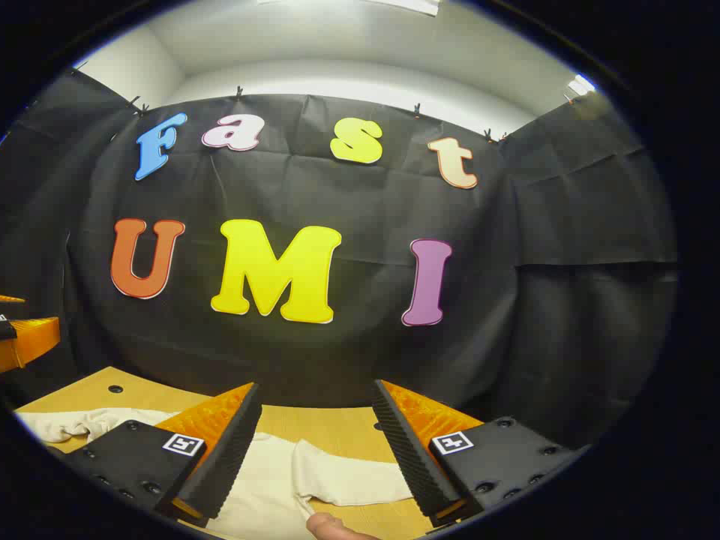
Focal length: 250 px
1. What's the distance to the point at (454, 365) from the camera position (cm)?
The depth is 80 cm.
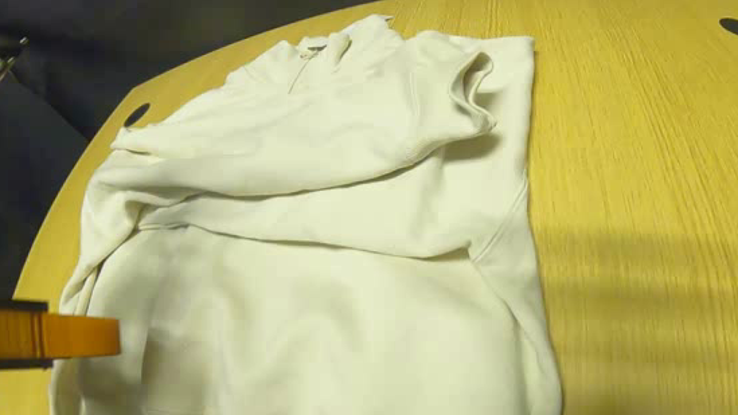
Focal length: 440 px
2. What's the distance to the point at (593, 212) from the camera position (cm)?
The depth is 24 cm.
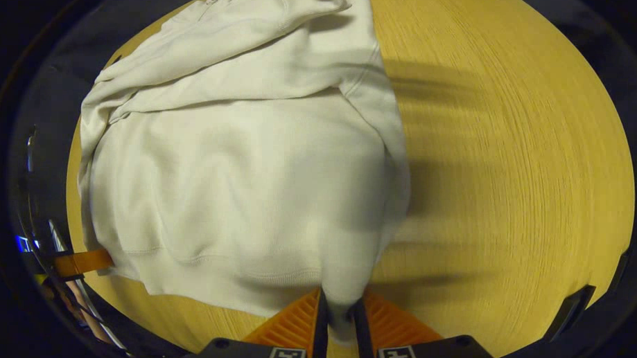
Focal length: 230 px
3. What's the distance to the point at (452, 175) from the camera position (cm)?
The depth is 13 cm.
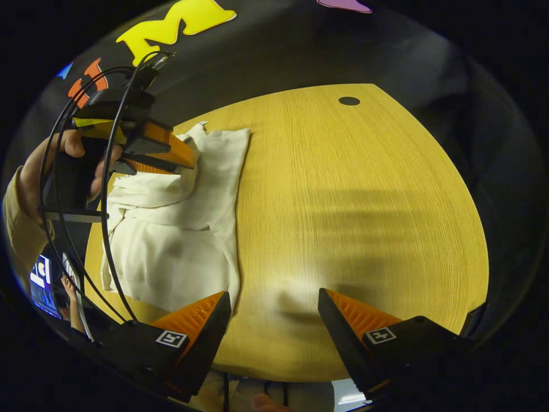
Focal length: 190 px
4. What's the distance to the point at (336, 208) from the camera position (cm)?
The depth is 25 cm.
